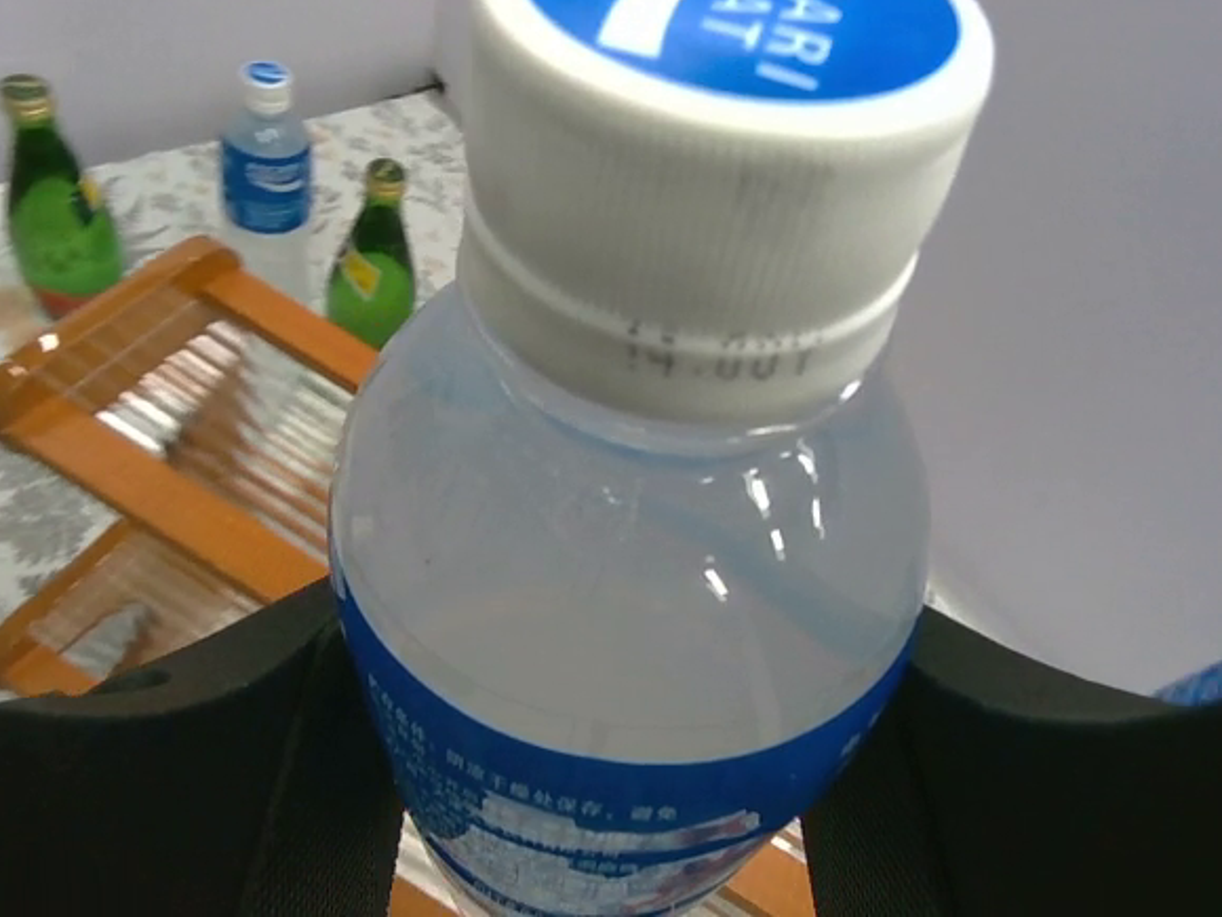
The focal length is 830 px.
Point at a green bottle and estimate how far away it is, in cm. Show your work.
Pixel: (60, 226)
Endpoints: (7, 209), (81, 173)
Size in the image = √((81 − 7)² + (209 − 173)²) = 82 px
Real size ≈ 5.3 cm
Distance from the camera = focal length × real size / size in the image = 830 × 5.3 / 82 = 53.6 cm
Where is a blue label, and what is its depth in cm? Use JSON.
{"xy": [791, 5], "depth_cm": 5.1}
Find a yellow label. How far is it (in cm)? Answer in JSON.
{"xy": [361, 272], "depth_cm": 59.1}
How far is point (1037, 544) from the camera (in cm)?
66.9
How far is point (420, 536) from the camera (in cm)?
6.8
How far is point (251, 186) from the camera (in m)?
0.57
